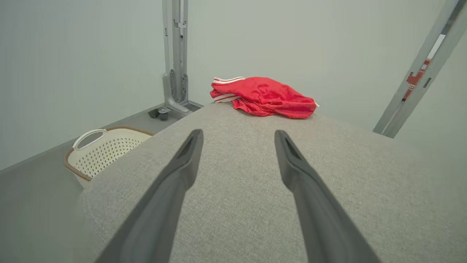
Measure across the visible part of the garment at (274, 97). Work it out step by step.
True size ≈ 26.8 cm
Endpoints: (210, 92), (313, 101)
Size in pixels = √((313 − 210)² + (101 − 92)²) = 103 px
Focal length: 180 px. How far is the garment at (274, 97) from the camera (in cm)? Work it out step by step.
Distance = focal length × true size / size in pixels = 180 × 26.8 / 103 = 46.8 cm
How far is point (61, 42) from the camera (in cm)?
52.3
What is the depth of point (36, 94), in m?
0.51
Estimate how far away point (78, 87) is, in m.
0.60
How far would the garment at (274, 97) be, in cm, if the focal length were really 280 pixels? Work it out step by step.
Distance = focal length × true size / size in pixels = 280 × 26.8 / 103 = 72.9 cm
